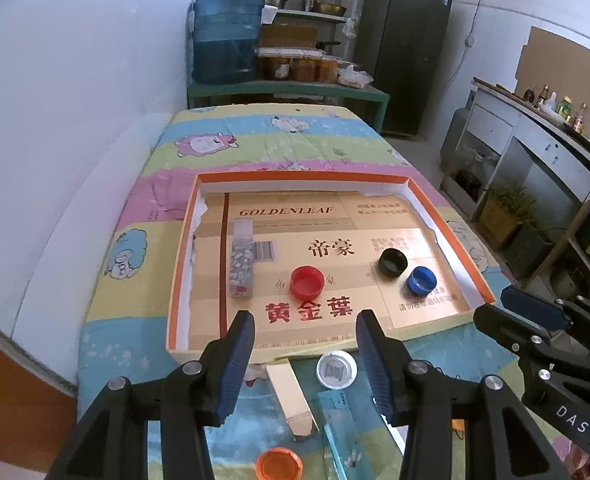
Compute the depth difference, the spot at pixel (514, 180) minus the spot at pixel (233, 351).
around 38.7 in
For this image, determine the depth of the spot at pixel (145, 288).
around 8.8 in
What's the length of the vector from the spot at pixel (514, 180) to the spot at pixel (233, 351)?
around 63.9 in
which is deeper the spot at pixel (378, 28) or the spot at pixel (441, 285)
the spot at pixel (378, 28)
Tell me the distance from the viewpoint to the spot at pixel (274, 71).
around 35.0 in
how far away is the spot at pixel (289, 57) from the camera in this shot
around 33.9 in
